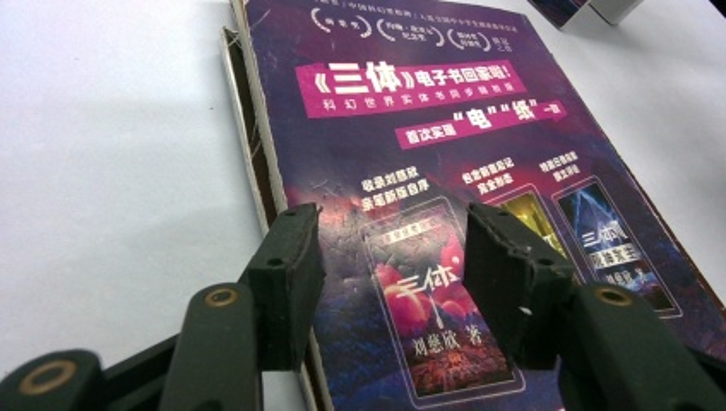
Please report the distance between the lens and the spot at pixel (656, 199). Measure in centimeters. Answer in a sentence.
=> I'd say 22.3 centimetres.
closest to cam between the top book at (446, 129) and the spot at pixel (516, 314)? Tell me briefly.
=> Looks like the spot at pixel (516, 314).
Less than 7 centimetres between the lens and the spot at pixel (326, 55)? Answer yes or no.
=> no
